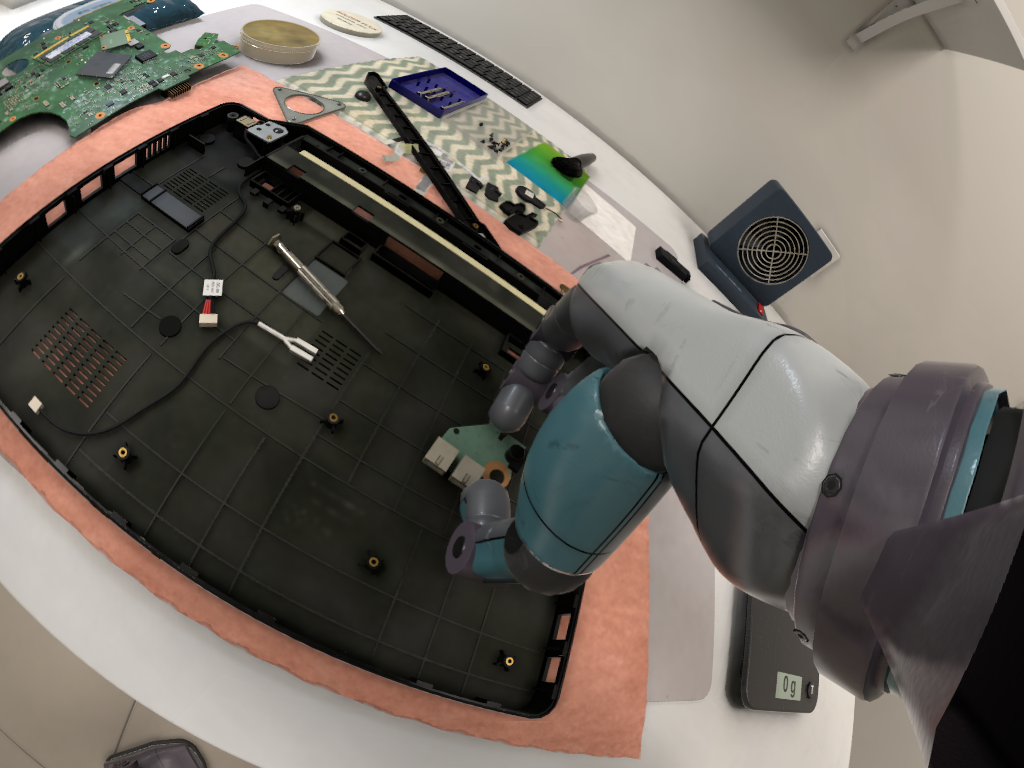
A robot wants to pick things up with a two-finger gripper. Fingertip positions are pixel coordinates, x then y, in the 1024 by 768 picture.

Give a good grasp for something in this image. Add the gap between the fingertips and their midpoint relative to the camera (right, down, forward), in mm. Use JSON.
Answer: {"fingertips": [[291, 290], [321, 274]], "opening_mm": 21, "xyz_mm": [-110, -55, 209]}

